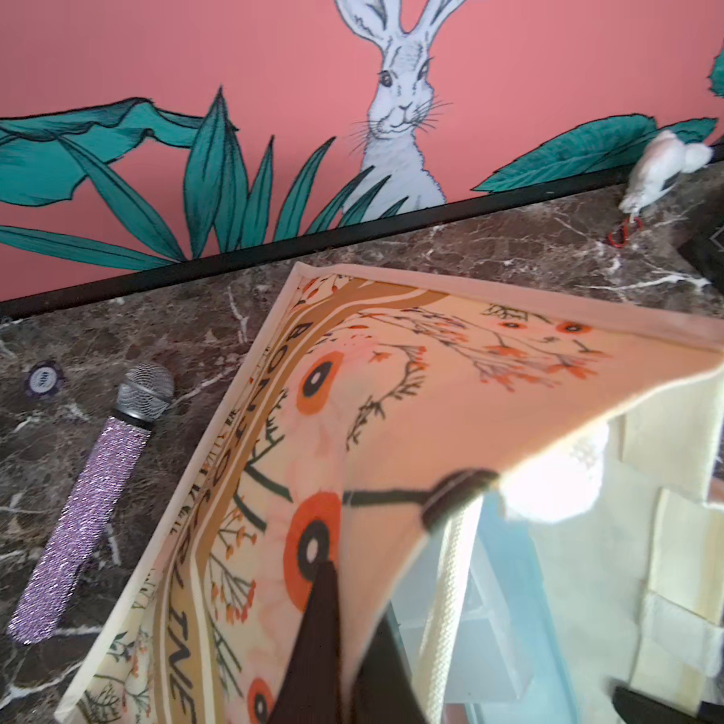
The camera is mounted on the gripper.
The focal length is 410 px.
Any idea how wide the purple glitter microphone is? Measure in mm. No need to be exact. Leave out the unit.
40
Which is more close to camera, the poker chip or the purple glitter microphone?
purple glitter microphone
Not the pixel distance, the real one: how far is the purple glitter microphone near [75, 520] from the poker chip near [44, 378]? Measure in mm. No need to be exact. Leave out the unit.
160
